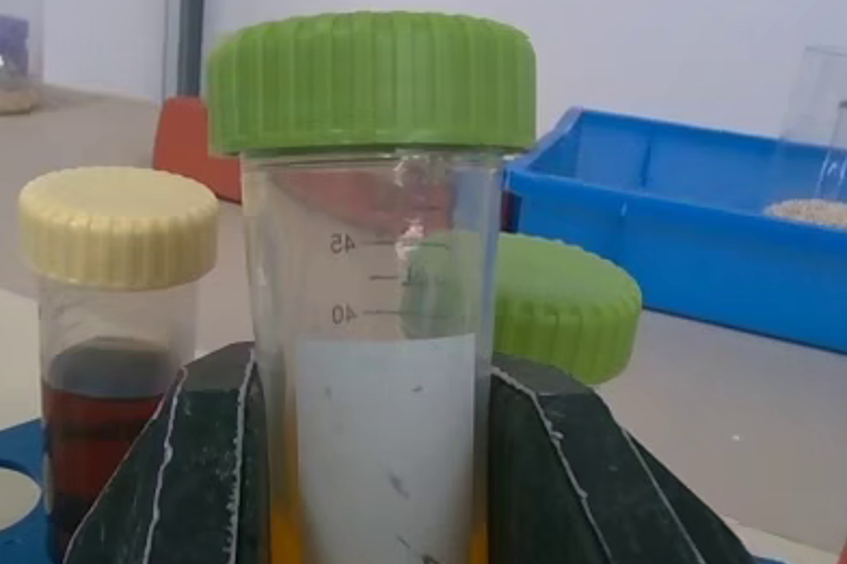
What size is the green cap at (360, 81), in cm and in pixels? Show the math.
Physical size ≈ 3.1 cm
Edges: (208, 84), (534, 79)
Apparent size = √((534 − 208)² + (84 − 79)²) = 326 px
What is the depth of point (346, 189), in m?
0.077
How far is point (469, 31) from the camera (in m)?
0.075
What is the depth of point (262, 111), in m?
0.078
